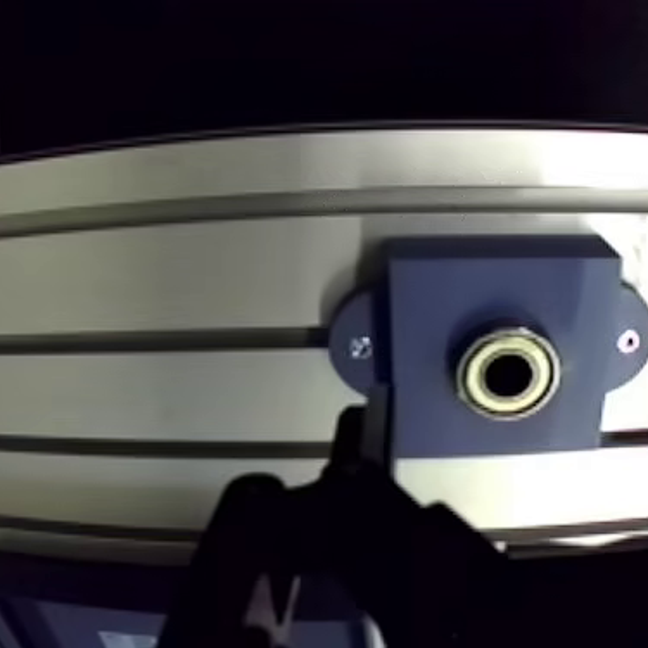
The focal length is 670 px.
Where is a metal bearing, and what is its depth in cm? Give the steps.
Location: (508, 362)
Edges: (457, 373), (559, 373)
Size in pixels = 559 - 457 = 102 px
Physical size ~ 3.4 cm
Distance from the camera = focal length * physical size / size in pixels = 670 * 3.4 / 102 = 22.3 cm
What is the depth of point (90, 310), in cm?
23.3
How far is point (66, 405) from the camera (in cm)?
25.0
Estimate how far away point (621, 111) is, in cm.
22.7
